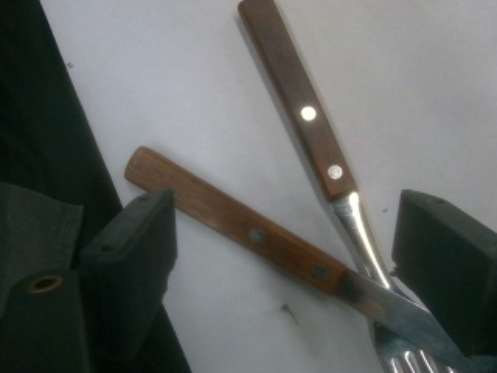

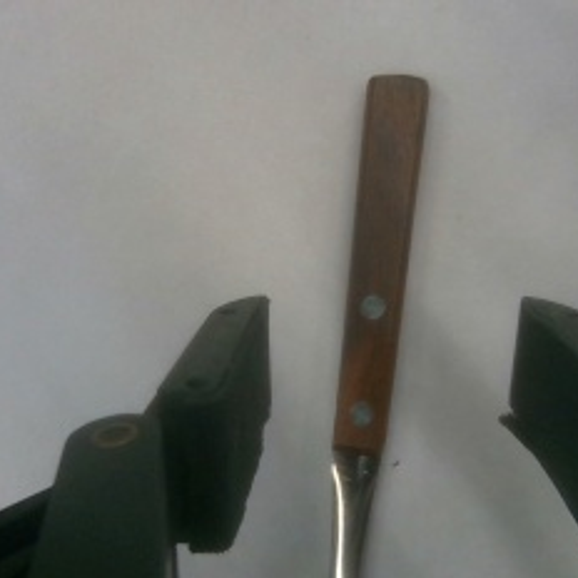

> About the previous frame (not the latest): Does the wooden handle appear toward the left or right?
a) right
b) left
b) left
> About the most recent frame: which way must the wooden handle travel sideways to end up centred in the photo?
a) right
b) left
b) left
